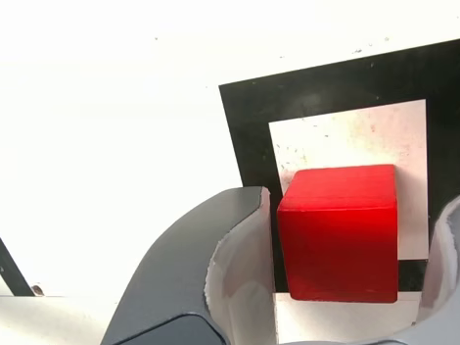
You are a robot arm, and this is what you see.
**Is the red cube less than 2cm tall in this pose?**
No

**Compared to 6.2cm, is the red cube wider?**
No

